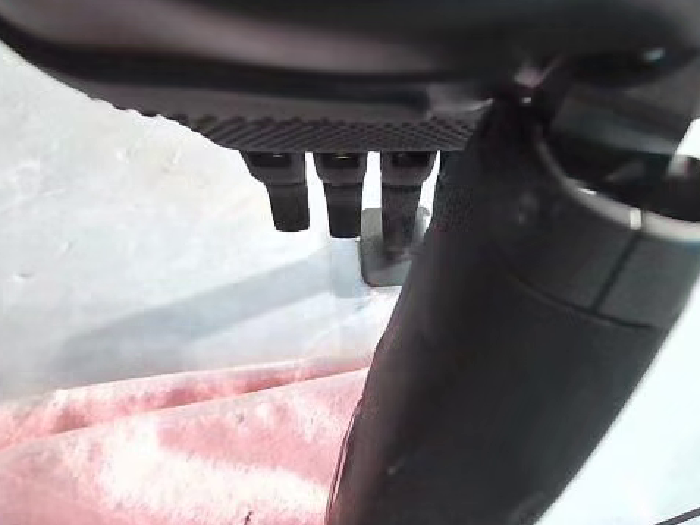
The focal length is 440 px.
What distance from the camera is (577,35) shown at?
45 millimetres

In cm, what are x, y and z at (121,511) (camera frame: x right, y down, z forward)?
(-10.0, 11.0, 20.1)

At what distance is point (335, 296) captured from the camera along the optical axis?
278 millimetres

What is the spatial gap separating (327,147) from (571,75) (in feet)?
0.175

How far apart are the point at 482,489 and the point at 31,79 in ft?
1.113

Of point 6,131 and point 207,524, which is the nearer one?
point 207,524

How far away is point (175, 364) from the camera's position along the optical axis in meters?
0.255

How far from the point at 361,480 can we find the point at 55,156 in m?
0.285

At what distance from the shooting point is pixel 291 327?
270 mm

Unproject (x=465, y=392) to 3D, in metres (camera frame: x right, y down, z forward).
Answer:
(0.017, 0.019, 0.063)

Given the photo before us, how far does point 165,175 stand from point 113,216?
39 mm

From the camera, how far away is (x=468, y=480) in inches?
2.69

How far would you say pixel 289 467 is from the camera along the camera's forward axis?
223 millimetres

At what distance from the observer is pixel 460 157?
0.063 m

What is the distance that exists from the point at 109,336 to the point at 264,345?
3.23 inches

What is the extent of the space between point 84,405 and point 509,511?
0.210 meters

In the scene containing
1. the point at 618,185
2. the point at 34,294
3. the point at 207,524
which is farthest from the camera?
the point at 34,294

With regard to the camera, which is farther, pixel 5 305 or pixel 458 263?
pixel 5 305

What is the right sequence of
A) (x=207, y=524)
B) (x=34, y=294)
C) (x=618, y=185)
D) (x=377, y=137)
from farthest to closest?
(x=34, y=294) > (x=207, y=524) > (x=377, y=137) > (x=618, y=185)

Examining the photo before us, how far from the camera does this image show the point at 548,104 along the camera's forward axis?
4.9cm

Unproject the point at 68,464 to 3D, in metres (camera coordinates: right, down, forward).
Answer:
(-0.124, 0.089, 0.204)

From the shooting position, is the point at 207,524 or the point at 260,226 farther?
the point at 260,226

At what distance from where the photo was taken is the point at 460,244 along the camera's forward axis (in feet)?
0.196
